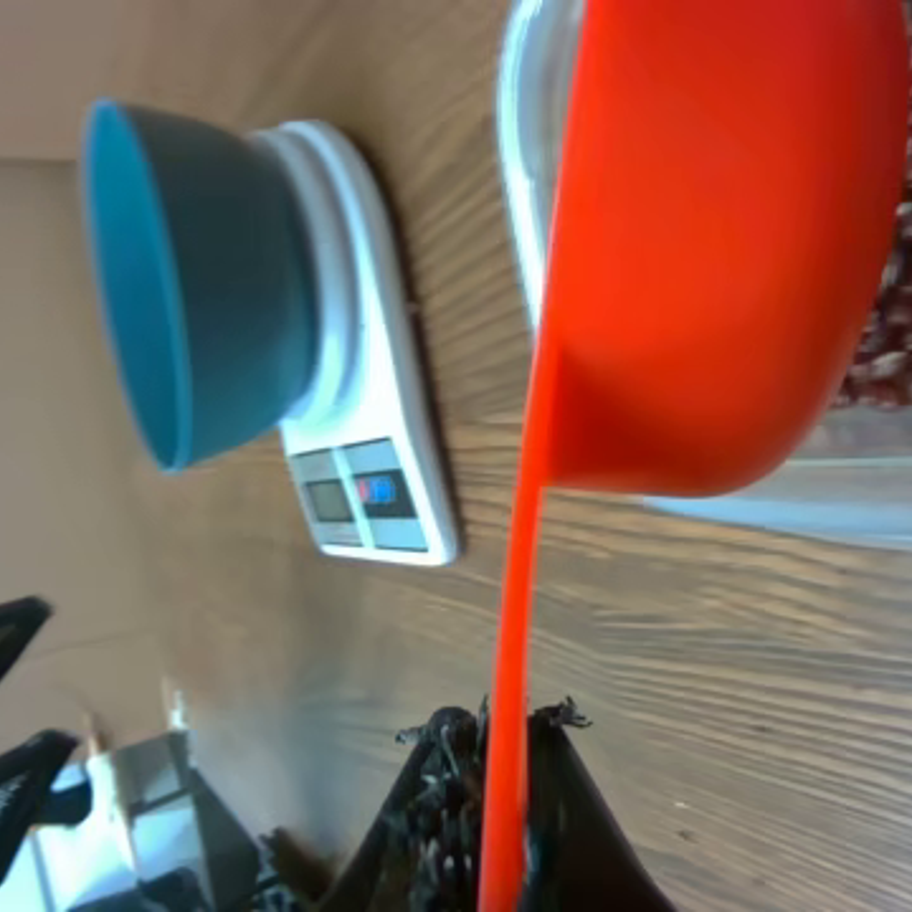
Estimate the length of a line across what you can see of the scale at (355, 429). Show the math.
Real span ≈ 21.3 cm
Edges: (291, 122), (386, 560)
Apparent span = √((386 − 291)² + (560 − 122)²) = 448 px
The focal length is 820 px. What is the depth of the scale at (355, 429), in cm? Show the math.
Distance from the camera = focal length × real span / apparent span = 820 × 21.3 / 448 = 39.0 cm
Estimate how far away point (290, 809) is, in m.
0.718
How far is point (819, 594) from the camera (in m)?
0.219
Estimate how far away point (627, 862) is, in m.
0.061
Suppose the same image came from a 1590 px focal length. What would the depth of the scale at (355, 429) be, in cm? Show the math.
Distance from the camera = focal length × real span / apparent span = 1590 × 21.3 / 448 = 75.6 cm
